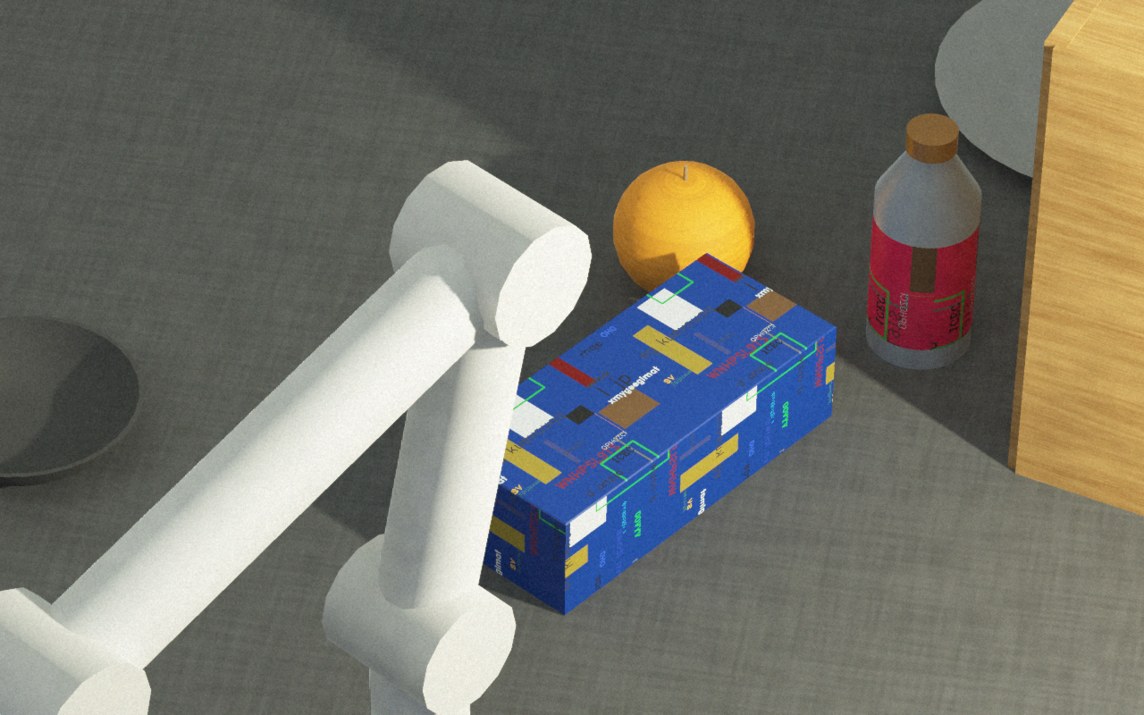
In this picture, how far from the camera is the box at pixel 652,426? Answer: The box at pixel 652,426 lies at roughly 2.87 m from the camera.
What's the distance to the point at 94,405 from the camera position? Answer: The distance from the camera to the point at 94,405 is 2.97 m.
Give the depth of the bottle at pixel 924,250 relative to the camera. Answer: The distance between the lens and the bottle at pixel 924,250 is 2.95 m.
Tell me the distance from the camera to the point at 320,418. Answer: In camera coordinates, the point at 320,418 has a depth of 2.40 m.
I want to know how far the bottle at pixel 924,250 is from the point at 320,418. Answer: The point at 320,418 lies at a distance from the bottle at pixel 924,250 of about 0.65 m.
